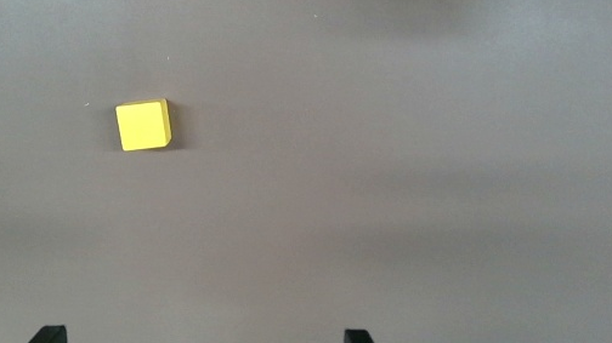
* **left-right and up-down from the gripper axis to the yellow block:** left 0.091 meters, then up 0.070 meters
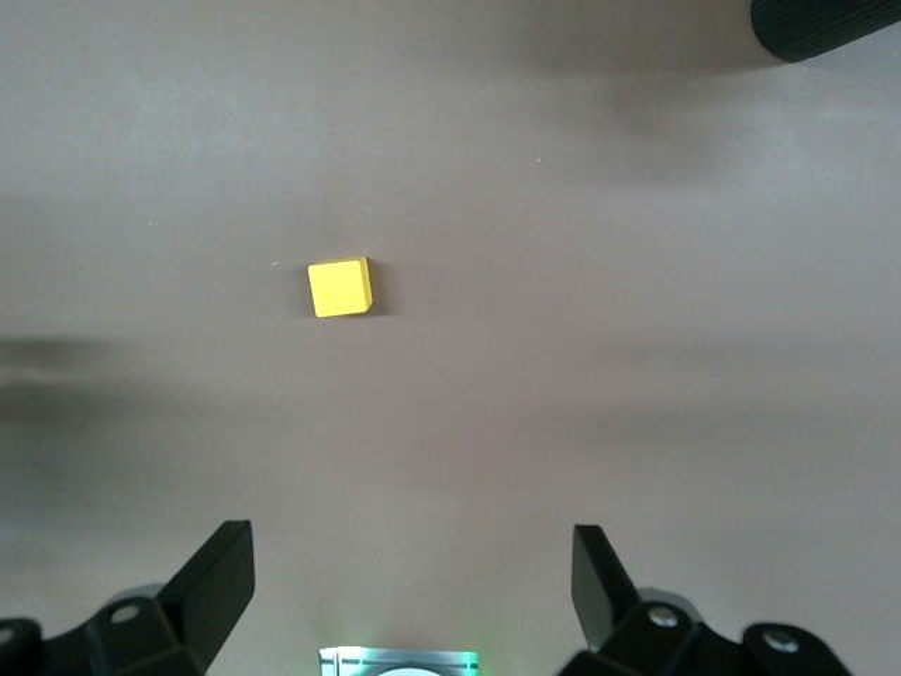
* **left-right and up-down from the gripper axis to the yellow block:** left 0.094 meters, then up 0.073 meters
